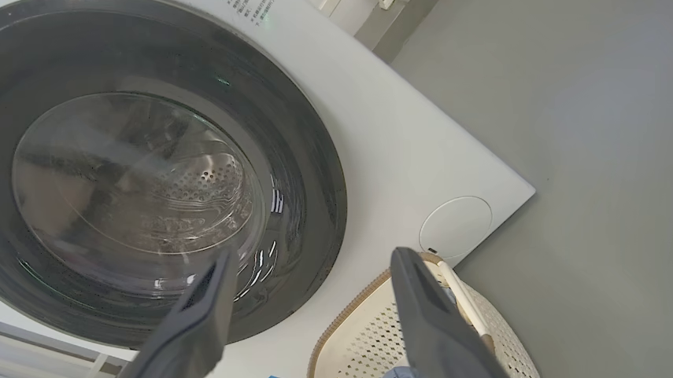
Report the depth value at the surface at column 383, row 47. About 114.5 centimeters.
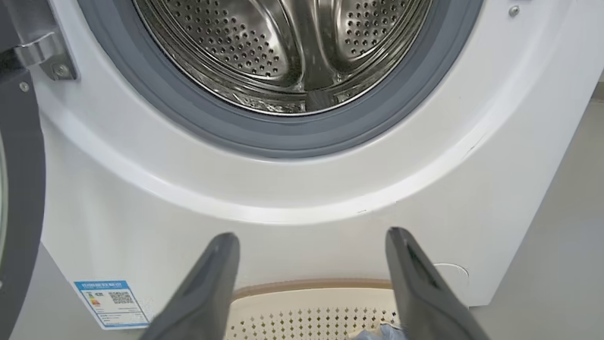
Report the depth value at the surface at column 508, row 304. About 56.0 centimeters.
